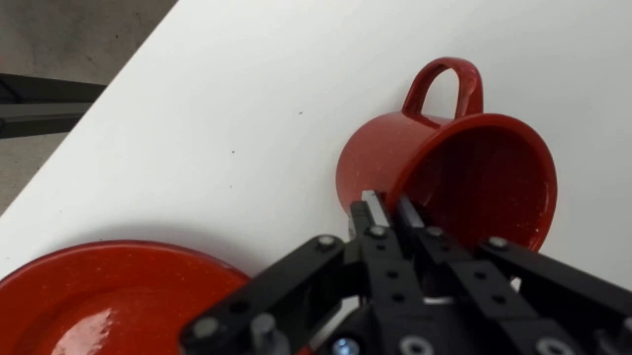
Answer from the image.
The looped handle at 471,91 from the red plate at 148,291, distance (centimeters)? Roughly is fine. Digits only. 24
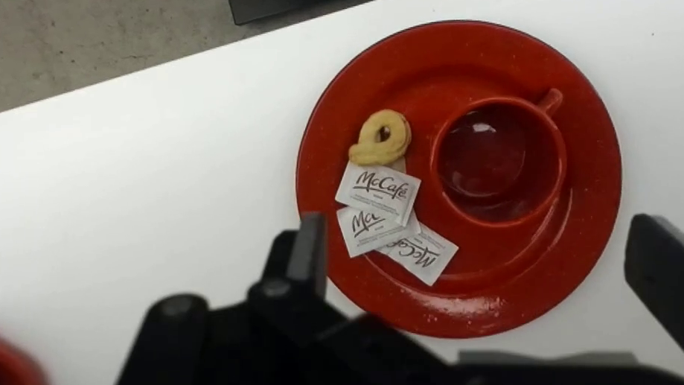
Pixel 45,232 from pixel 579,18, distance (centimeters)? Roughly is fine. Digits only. 51
